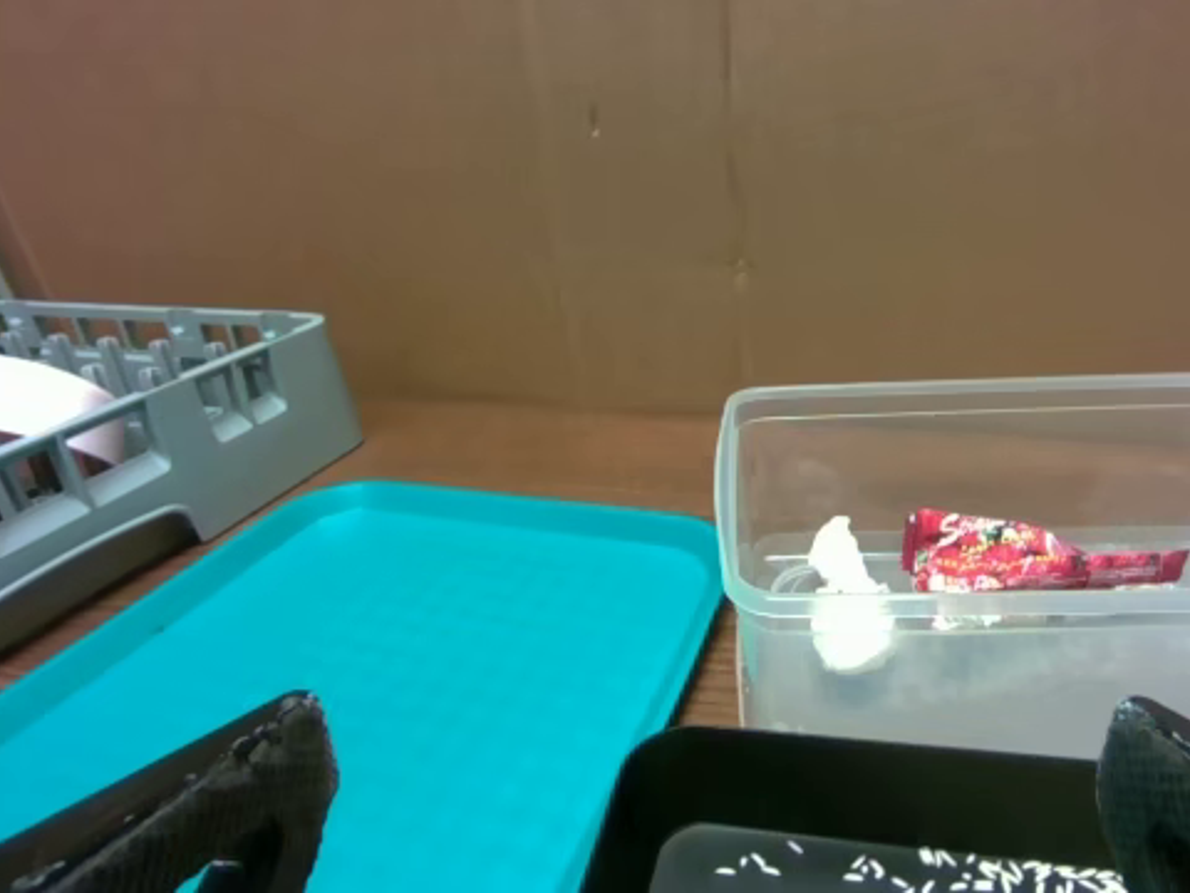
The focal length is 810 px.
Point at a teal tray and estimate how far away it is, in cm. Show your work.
Position in the image: (484, 618)
Opposite edges: (34, 672), (678, 702)
Apparent size = √((678 − 34)² + (702 − 672)²) = 645 px
Physical size ≈ 30.9 cm
Distance from the camera = focal length × physical size ÷ apparent size = 810 × 30.9 ÷ 645 = 38.8 cm
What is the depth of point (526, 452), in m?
0.61
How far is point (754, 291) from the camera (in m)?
0.61
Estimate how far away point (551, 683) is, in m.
0.38
